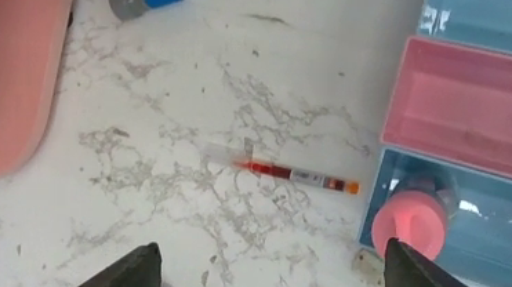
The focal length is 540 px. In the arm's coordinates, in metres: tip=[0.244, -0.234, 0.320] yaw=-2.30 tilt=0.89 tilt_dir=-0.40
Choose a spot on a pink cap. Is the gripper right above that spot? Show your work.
Pink cap: pixel (411, 218)
Spot straight below the gripper: (391, 200)
Error right in the picture ≈ 0.013 m
Error up in the picture ≈ -0.009 m
Picture right, in the arm's axes = (cos(yaw), sin(yaw)) = (cos(-2.30), sin(-2.30)) = (-0.666, -0.746)
Picture up, in the arm's axes = (-sin(yaw), cos(yaw)) = (0.746, -0.666)
Move = error right * picture right + error up * picture up = 0.013 * (-0.666, -0.746) + (-0.009) * (0.746, -0.666) = (-0.015, -0.004) m
Target = tip + move = (0.244, -0.234) + (-0.015, -0.004) = (0.229, -0.238) m
Distance to move = sqrt((-0.015)^2 + (-0.004)^2) = 0.016 m
Lined up (within 0.02 m)? 0.016 < 0.02, so yes
